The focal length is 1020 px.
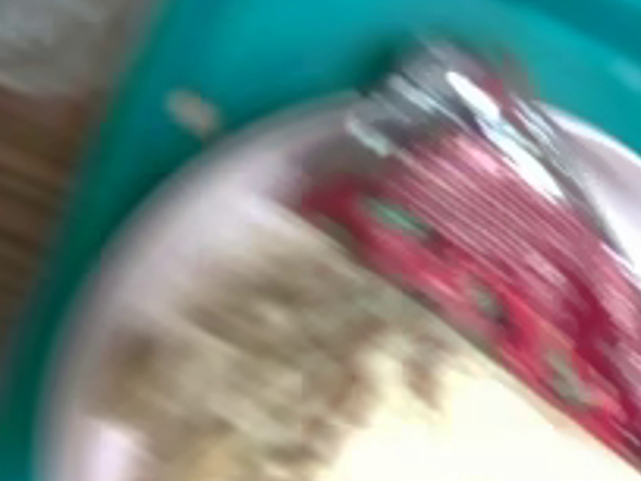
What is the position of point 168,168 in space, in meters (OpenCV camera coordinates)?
(-0.036, -0.018, 0.263)

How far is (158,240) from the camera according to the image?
26.1 centimetres

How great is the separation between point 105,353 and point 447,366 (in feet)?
0.28

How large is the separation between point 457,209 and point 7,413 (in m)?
0.12

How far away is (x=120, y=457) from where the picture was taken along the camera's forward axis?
10.65 inches

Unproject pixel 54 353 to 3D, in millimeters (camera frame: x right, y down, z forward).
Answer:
(-64, 28, 269)

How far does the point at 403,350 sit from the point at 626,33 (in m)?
0.10

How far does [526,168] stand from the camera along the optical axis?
0.23 meters

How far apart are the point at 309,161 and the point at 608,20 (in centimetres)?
8.7

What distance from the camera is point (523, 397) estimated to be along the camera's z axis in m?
0.28

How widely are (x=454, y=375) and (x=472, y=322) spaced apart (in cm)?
2.6

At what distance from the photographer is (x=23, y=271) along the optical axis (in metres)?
0.27

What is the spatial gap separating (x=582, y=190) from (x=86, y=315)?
0.13 meters

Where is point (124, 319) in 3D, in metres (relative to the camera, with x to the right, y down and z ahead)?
(-0.047, 0.019, 0.265)

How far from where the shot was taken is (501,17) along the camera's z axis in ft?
0.86

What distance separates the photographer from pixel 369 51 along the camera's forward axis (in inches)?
10.31

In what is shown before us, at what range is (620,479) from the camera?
28.6cm

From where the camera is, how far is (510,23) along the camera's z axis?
264 millimetres
